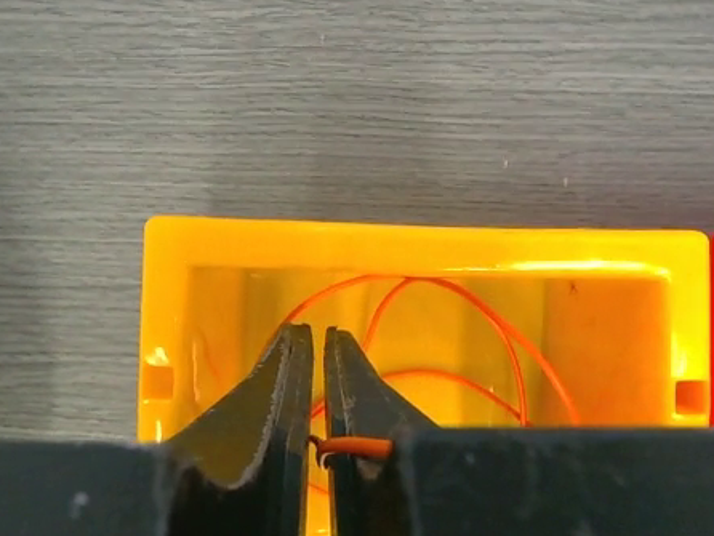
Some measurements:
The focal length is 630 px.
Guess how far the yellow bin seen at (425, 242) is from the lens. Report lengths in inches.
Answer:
About 5.2in.
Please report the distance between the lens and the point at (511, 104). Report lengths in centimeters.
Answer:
About 21.0cm.
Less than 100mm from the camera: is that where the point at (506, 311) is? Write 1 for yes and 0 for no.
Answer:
0
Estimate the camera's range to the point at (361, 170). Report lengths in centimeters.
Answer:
About 20.9cm.
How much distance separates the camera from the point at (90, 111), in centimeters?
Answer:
About 20.8cm.
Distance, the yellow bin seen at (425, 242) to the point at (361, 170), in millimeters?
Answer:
About 83mm.
